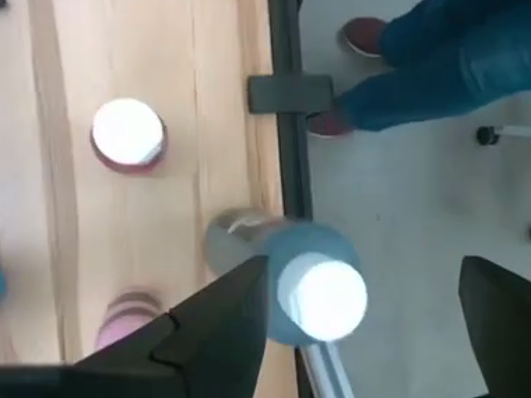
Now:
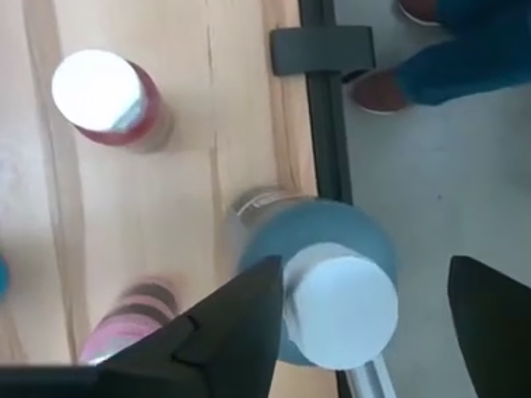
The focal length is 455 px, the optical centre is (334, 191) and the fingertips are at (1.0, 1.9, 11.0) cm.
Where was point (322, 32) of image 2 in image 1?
[292, 80]
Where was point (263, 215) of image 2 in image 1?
[259, 232]
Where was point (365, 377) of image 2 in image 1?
[322, 363]
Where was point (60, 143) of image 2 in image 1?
[60, 166]
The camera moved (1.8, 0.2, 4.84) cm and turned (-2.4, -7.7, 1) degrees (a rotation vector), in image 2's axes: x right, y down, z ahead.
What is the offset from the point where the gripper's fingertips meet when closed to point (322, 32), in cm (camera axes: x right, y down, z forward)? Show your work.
Same point in image 1: (292, 80)
Lens distortion: small
Corrected for the turn = (292, 80) rotated by (2.4, 7.7, -1) degrees = (351, 60)
Shift in x = 351 - 322 = 29 px
Pixels from centre = 351 - 334 = 17 px
Depth = (focal length · move right - pixels from centre · move ahead) / shift = (455 · 1.8 - 17 · 4.84) / 29 = (819 - 82.28) / 29 = 736.72 / 29 = 25.4 cm
Right of the camera = (x - centre x) · depth / focal length = (322 - 334) · 25.4 / 455 = -0.7 cm
Down from the camera = (y - centre y) · depth / focal length = (32 - 191) · 25.4 / 455 = -8.9 cm
From the fingertips = (right, down, depth) - fingertips = (-0.7, -8.9, 25.4) - (1.0, 1.9, 11.0) = (-1.7, -10.8, 14.4) cm
Between the fingers? no
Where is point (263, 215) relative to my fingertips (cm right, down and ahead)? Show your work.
Same point in image 1: (259, 232)
Lens distortion: small
Corrected for the turn = (259, 232) rotated by (2.4, 7.7, -1) degrees = (321, 213)
Shift in x = 321 - 263 = 58 px
Pixels from centre = 321 - 334 = -13 px
Depth = (focal length · move right - pixels from centre · move ahead) / shift = (455 · 1.8 - (-13) · 4.84) / 58 = (819 - (-62.92)) / 58 = 881.92 / 58 = 15.2 cm
Right of the camera = (x - centre x) · depth / focal length = (263 - 334) · 15.2 / 455 = -2.4 cm
Down from the camera = (y - centre y) · depth / focal length = (215 - 191) · 15.2 / 455 = 0.8 cm
From the fingertips = (right, down, depth) - fingertips = (-2.4, 0.8, 15.2) - (1.0, 1.9, 11.0) = (-3.4, -1.1, 4.2) cm
Between the fingers? no
